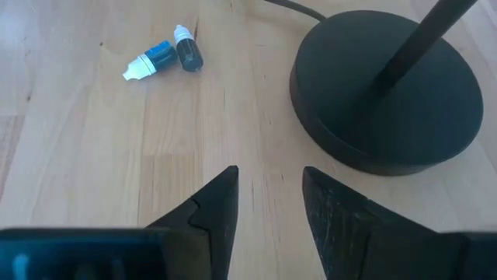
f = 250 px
> In what sideways direction, relative to this photo, does the small dark food coloring bottle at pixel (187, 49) have to be moved to line up with the gripper?
right
> which way should the gripper go, right or left, to line up with the white cap at pixel (140, 67)?
left
> To widen the gap from the white cap at pixel (140, 67), which vertical direction should the gripper move in the picture?
down
